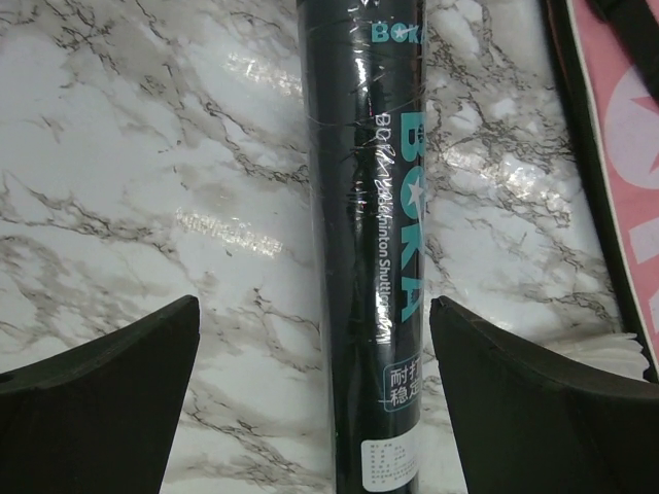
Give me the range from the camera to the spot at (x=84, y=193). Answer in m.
Around 0.270 meters.

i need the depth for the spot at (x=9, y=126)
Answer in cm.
Around 25.6 centimeters.

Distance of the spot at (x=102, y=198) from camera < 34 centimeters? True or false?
True.

